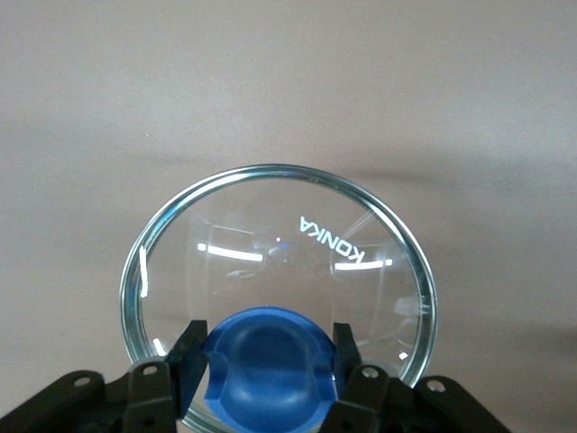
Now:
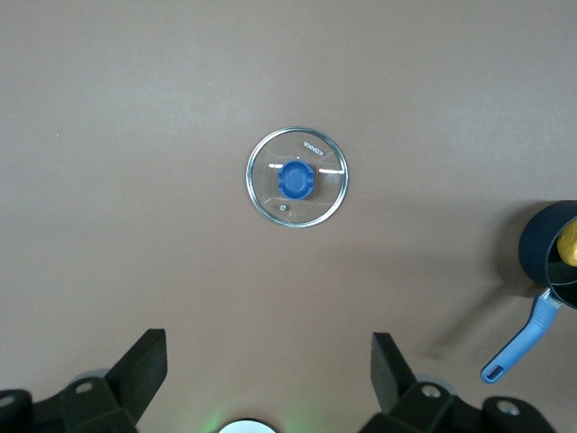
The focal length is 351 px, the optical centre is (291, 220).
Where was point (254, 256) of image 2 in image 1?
hidden
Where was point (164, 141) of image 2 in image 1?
[80, 225]
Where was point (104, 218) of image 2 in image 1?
out of view
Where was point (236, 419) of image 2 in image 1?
out of view
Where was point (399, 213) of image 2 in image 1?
[464, 341]
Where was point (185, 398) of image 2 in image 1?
out of view
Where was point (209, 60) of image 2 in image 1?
[145, 95]
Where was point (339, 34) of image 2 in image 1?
[369, 48]
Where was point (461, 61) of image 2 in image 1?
out of view
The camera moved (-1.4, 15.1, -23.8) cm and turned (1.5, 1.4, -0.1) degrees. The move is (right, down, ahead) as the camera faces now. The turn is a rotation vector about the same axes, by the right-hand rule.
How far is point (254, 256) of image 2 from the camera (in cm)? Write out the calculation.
Match in image 1: hidden, so can't triangulate
Depth ≈ 63.3 cm
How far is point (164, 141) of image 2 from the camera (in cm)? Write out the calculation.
Match in image 1: (80, 225)
Lens distortion: small
Corrected for the turn = (80, 225) rotated by (-1.5, -1.4, 0.1) degrees = (68, 234)
Shift in x = 68 − 164 = -96 px
Pixels from centre = 68 − 291 = -223 px
Depth = (focal length × move right − pixels from centre × move ahead) ÷ shift = (351 × (-1.4) − (-223) × (-23.8)) ÷ (-96) = (-491.4 − 5307.4) ÷ (-96) = -5798.8 ÷ (-96) = 60.4 cm
